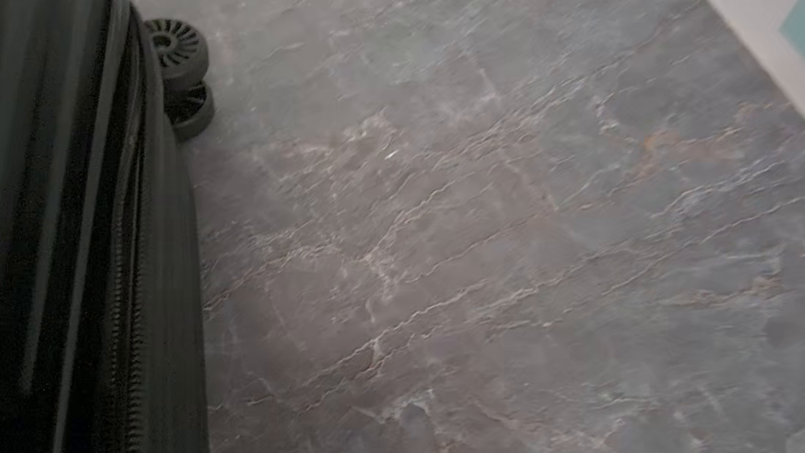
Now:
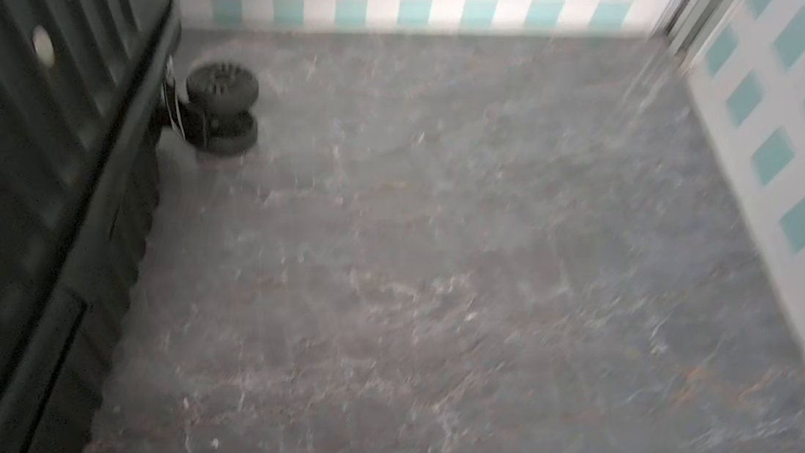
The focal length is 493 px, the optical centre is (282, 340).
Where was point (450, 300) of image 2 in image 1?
[366, 145]
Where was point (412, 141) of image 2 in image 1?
[298, 0]
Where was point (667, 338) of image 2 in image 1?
[617, 112]
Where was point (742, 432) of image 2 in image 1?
[722, 184]
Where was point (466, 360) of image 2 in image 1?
[394, 200]
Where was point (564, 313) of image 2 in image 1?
[495, 121]
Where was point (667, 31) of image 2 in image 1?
out of view
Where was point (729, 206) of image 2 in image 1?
out of view
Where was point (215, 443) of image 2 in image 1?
hidden
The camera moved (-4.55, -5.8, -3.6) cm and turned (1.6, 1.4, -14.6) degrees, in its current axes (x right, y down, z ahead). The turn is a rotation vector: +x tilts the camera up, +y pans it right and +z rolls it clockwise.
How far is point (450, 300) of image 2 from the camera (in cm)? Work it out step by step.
Match in image 1: (366, 145)
Lens distortion: small, but non-square pixels can throw off triangulation
Depth by eye ≈ 32.4 cm
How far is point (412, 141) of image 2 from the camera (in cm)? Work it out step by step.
Match in image 1: (298, 0)
Lens distortion: small, but non-square pixels can throw off triangulation
Depth by eye ≈ 39.1 cm
